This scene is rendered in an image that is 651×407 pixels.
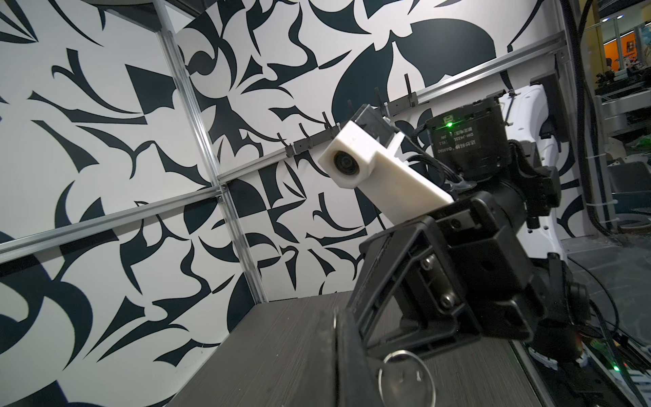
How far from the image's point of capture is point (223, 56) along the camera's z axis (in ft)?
2.48

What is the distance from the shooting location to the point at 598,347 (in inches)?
12.59

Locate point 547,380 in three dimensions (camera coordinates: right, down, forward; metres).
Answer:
(0.298, 0.239, 0.314)

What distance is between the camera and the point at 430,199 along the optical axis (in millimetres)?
143

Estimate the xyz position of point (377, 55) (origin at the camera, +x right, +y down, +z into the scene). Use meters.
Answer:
(0.127, -0.362, 0.625)

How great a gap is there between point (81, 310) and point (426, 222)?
2.177 feet

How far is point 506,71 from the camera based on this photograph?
1.809 ft

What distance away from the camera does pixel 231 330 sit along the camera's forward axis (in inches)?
29.17

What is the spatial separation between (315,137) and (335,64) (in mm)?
201

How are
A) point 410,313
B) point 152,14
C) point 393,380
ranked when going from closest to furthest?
point 393,380 < point 410,313 < point 152,14

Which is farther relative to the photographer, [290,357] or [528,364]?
[290,357]

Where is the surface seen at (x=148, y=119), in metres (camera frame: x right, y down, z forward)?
(-0.536, -0.210, 0.663)

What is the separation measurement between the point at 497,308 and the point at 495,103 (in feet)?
0.42

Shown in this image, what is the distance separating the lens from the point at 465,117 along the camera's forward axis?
16.9 centimetres

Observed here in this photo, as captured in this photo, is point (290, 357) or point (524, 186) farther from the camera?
point (290, 357)

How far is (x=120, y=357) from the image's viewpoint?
480mm

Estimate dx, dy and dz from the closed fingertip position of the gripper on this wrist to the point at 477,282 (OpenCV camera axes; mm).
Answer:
(80, -6, 29)

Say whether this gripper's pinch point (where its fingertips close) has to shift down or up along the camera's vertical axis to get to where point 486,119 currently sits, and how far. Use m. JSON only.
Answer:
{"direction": "up", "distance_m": 0.102}

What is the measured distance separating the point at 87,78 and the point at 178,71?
281mm

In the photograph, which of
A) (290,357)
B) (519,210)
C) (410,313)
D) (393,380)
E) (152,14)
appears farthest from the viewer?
(152,14)

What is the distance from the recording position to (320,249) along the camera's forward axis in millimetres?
786

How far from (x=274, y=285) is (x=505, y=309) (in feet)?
2.80

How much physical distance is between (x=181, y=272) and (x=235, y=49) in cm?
66.7

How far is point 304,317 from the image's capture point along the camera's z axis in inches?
25.35

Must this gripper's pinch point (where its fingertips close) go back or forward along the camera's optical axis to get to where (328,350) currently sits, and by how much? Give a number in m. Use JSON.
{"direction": "back", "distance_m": 0.023}

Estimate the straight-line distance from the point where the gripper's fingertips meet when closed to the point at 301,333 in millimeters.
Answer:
575

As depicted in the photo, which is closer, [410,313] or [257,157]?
[410,313]
